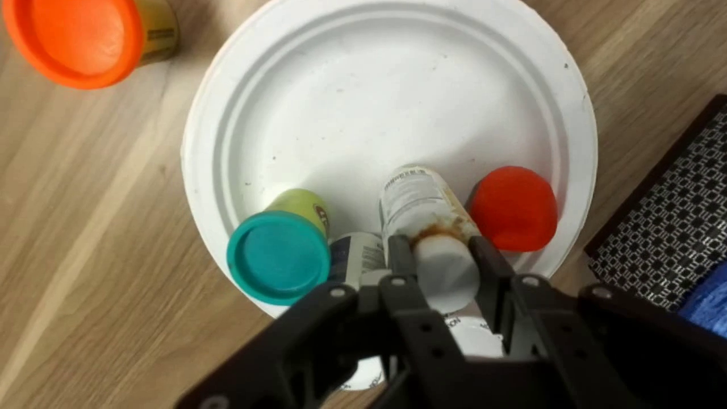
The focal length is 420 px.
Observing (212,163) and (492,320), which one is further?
(212,163)

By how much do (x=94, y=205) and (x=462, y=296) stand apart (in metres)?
0.23

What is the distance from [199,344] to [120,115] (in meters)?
0.16

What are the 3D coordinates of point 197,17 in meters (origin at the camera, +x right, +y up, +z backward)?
(-0.085, 0.096, -0.211)

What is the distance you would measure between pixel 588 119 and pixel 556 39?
0.04 m

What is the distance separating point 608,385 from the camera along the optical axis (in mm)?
78

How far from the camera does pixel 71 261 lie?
0.890ft

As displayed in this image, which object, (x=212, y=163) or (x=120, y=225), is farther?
(x=120, y=225)

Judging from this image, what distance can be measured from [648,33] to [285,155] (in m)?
0.20

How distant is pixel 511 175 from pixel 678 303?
0.10 meters

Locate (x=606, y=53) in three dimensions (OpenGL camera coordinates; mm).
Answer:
(122, 78, -211)

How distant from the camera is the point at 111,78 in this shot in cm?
17.2

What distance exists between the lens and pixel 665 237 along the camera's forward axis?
0.20 m

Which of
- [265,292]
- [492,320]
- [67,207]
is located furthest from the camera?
[67,207]

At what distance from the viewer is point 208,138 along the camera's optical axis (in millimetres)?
213

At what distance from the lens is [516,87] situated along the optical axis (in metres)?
0.21

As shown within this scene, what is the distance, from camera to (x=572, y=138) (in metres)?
0.21

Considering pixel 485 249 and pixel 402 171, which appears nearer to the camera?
pixel 485 249

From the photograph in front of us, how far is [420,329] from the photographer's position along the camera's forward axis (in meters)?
0.10

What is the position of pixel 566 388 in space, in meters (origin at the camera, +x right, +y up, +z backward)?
(0.038, -0.034, -0.079)

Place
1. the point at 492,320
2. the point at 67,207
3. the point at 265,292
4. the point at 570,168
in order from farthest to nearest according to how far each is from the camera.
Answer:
the point at 67,207
the point at 570,168
the point at 265,292
the point at 492,320

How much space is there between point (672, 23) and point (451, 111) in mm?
113

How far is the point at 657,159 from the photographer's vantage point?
0.23 m
